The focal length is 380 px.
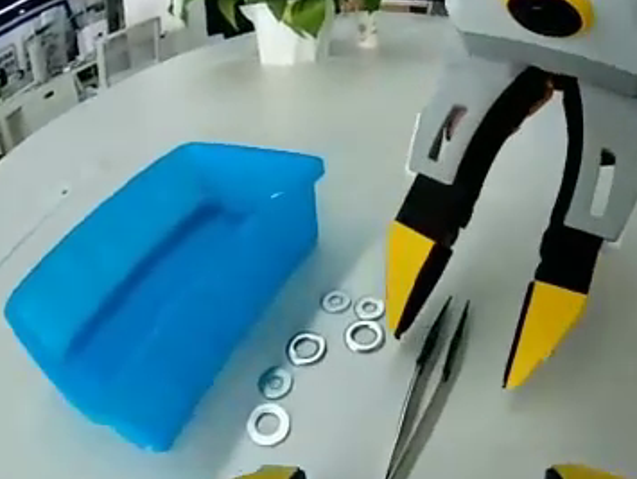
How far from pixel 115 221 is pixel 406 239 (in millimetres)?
180

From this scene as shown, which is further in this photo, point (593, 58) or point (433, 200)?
point (433, 200)

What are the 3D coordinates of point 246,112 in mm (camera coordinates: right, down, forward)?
(-95, -157, 447)

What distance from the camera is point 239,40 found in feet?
3.48

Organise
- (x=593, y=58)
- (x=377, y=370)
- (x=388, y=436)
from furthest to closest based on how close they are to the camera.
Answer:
(x=377, y=370) → (x=388, y=436) → (x=593, y=58)

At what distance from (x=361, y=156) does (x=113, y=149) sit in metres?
0.33

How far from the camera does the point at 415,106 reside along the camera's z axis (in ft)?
1.35

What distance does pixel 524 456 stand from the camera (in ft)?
0.38

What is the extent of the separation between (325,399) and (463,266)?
109 mm

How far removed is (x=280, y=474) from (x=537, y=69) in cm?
16.9

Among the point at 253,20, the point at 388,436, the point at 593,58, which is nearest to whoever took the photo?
the point at 593,58

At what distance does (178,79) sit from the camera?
707 mm

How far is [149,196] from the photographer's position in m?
0.24

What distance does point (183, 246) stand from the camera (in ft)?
0.80

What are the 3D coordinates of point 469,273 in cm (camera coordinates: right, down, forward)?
(8.3, 1.8, 19.8)

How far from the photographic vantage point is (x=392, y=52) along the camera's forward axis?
2.237 feet

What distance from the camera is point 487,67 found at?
0.432 ft

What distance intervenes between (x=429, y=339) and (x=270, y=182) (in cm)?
13.2

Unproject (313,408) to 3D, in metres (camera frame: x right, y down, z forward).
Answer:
(-0.005, 0.069, 0.148)

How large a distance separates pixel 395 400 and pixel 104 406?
4.54 inches

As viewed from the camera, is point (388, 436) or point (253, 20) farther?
point (253, 20)

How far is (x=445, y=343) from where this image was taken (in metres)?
0.16

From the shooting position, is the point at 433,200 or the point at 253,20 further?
the point at 253,20
